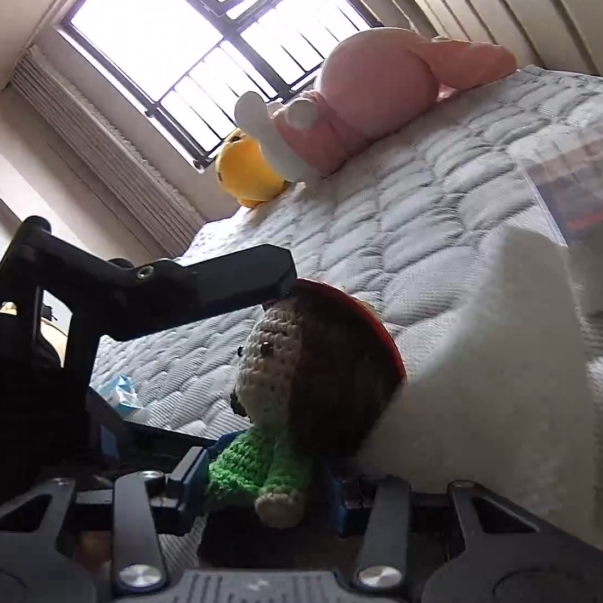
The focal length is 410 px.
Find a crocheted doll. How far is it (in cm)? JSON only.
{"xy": [321, 366], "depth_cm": 13.7}
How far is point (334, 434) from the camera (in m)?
0.136
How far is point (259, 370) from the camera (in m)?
0.143
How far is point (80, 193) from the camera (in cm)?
223.7
